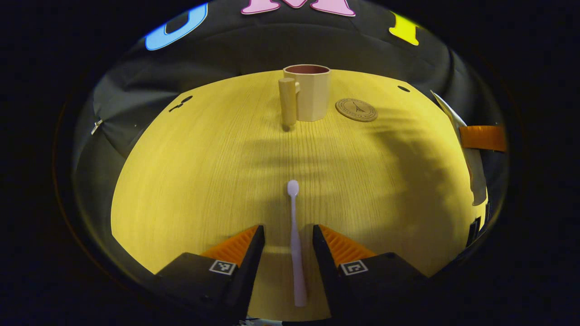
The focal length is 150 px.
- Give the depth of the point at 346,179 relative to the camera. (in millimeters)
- Estimated at 171 mm.
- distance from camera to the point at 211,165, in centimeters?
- I'd say 20.1 cm.
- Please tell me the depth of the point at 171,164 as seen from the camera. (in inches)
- Estimated at 8.3 in.
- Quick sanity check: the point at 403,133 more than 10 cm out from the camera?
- yes
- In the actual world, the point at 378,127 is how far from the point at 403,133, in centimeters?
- Around 6.0 cm, point to point.
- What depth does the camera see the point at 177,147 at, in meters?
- That's 0.235 m.
